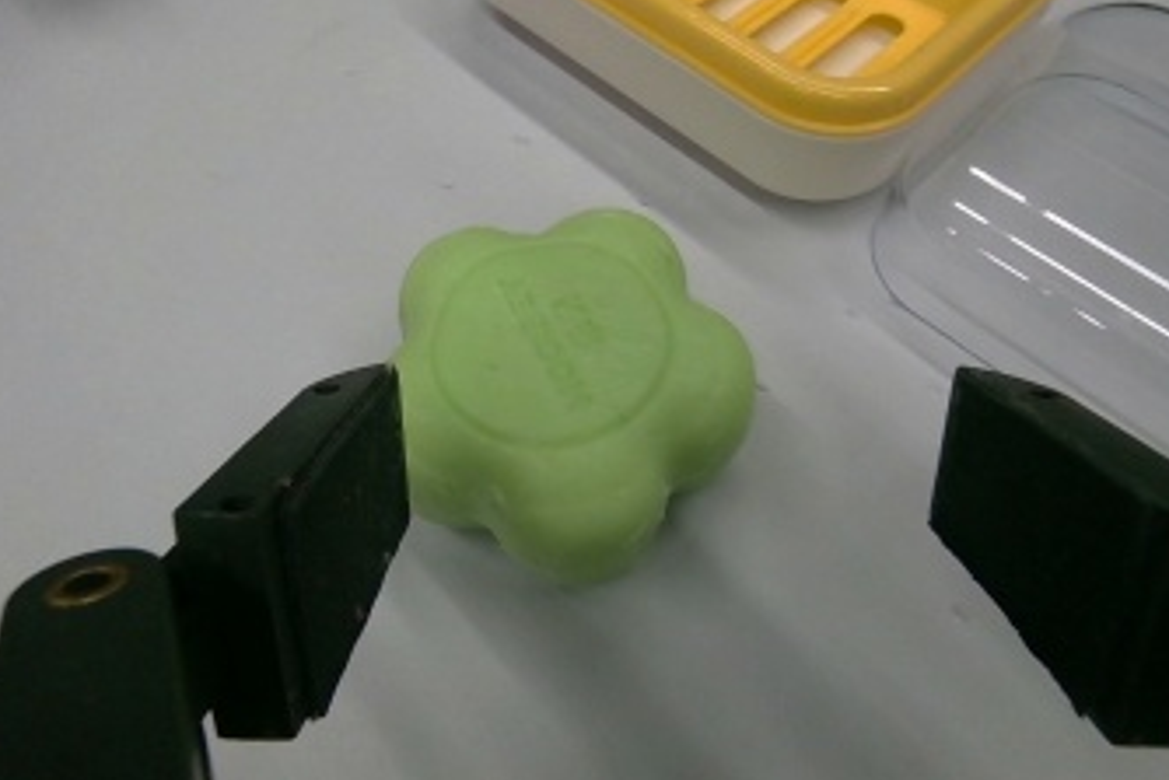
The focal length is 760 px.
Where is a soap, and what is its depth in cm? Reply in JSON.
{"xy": [572, 386], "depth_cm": 11.7}
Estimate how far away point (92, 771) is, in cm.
4.6
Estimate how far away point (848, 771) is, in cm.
12.2
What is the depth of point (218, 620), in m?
0.064
